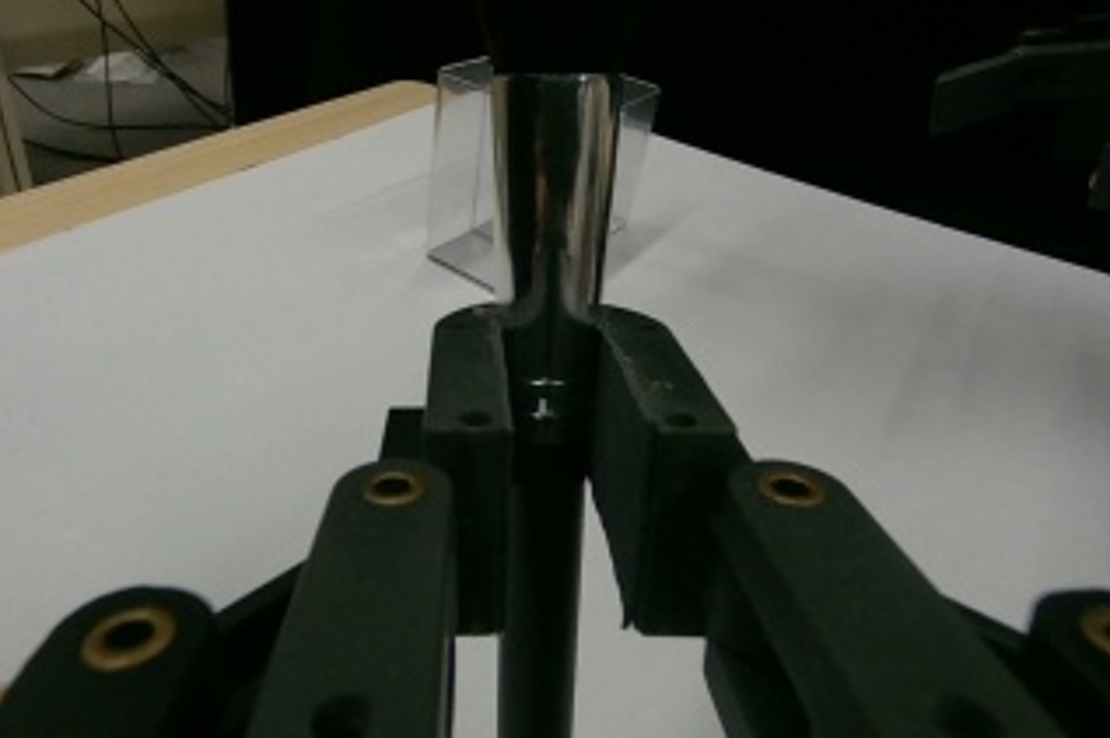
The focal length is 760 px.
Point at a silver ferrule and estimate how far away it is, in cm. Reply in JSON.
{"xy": [551, 106], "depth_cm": 7.9}
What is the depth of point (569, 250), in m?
0.084
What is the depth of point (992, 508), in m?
0.301
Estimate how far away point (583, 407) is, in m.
0.092
